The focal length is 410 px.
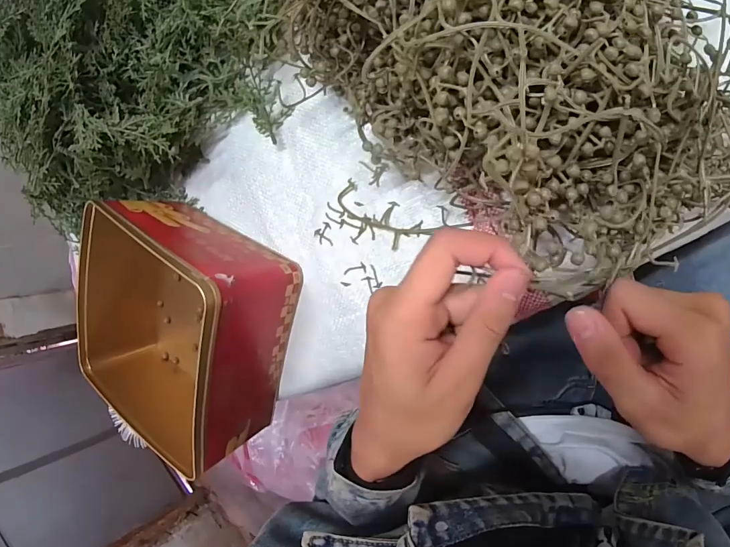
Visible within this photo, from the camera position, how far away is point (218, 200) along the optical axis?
0.396 m

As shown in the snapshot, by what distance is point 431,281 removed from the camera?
0.607 feet

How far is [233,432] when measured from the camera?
338mm

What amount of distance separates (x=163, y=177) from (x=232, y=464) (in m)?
0.943

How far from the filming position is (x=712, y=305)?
151 mm

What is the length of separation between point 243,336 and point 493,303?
7.97 inches

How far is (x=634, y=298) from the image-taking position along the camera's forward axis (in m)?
0.162

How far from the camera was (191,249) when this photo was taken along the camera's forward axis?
0.295m

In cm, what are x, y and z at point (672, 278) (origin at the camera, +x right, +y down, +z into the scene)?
(36.5, 1.7, 39.8)

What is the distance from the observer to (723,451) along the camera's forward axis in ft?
0.545

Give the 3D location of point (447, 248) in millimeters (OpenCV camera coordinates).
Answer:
(38, -11, 186)

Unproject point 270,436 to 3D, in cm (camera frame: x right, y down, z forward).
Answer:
(-23.5, 37.8, 90.0)

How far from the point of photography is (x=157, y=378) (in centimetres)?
45.3

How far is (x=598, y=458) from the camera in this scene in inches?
13.39

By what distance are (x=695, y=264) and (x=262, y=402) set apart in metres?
0.516
